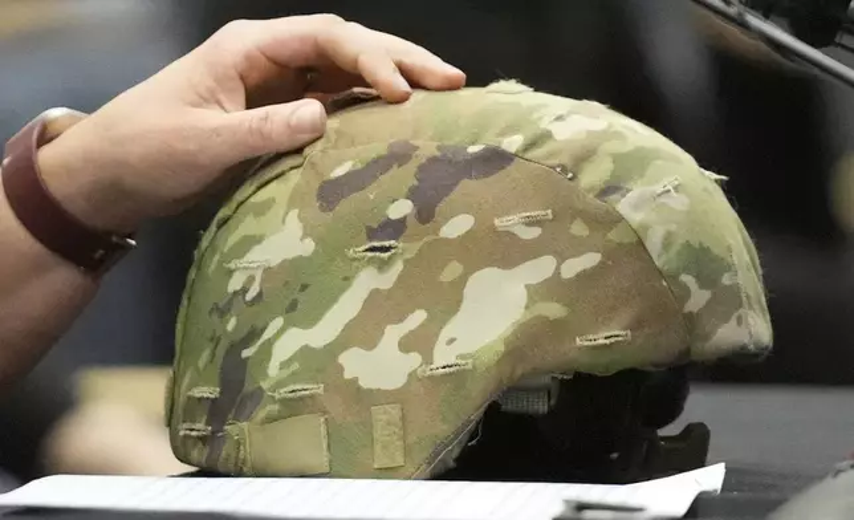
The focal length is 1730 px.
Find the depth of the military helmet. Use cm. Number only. 78.5
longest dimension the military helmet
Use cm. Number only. 26.0
